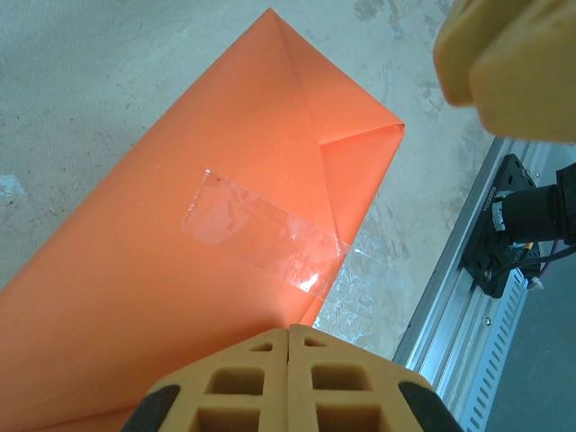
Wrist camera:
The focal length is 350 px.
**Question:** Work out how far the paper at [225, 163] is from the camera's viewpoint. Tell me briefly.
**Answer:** Roughly 9.3 centimeters.

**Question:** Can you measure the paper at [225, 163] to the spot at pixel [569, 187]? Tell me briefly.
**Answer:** About 38.5 centimeters apart.

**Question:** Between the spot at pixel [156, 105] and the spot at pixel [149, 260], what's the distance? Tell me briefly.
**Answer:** Roughly 19.3 centimeters.

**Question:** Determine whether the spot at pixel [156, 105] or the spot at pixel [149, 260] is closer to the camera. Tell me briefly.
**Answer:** That would be the spot at pixel [149, 260].

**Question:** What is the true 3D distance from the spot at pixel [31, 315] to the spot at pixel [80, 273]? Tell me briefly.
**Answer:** Close to 1.2 centimeters.

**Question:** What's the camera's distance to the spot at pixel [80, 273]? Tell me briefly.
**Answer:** It's roughly 7.6 centimeters from the lens.

